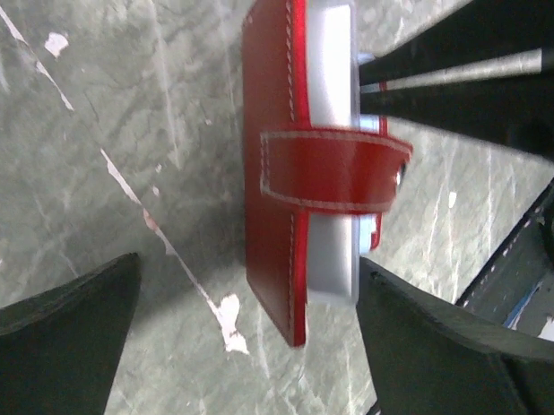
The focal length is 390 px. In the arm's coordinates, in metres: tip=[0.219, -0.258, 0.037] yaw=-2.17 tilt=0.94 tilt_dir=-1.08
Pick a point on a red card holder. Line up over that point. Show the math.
Red card holder: pixel (320, 169)
Where the gripper would land: (213, 252)
Offset right in the image ≈ -0.009 m (as if seen from straight overhead; perspective puts the point's pixel right of the landing spot)
Offset up in the image ≈ 0.034 m
Image right, in the arm's axes = (cos(yaw), sin(yaw)) = (cos(-2.17), sin(-2.17)) = (-0.564, -0.826)
Image up, in the arm's axes = (-sin(yaw), cos(yaw)) = (0.826, -0.564)
Move = offset right × image right + offset up × image up = -0.009 × (-0.564, -0.826) + 0.034 × (0.826, -0.564) = (0.033, -0.012) m
New position = tip + move = (0.219, -0.258) + (0.033, -0.012) = (0.252, -0.270) m
Length of the move = √(0.033² + (-0.012)²) = 0.035 m
Lined up before moving (within 0.02 m)? 0.035 ≥ 0.02, so no
